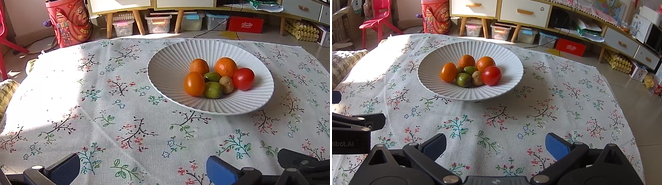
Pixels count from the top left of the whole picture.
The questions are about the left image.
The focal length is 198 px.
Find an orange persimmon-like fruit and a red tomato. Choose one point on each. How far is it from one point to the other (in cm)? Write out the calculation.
Orange persimmon-like fruit: pixel (194, 84), depth ≈ 28.4 cm
Red tomato: pixel (243, 78), depth ≈ 27.7 cm
Difference across the image ≈ 8.2 cm
Depth difference = 28.4 - 27.7 = 0.7 cm
Straight-line distance = √(difference across the image² + depth difference²) = √(8.2² + 0.7²) = 8.2 cm
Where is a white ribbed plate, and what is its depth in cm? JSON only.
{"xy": [168, 59], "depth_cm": 35.2}
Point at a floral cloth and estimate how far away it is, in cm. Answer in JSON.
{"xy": [102, 110], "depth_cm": 31.1}
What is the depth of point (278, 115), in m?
0.28
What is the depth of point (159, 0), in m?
1.06
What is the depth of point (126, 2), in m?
1.06
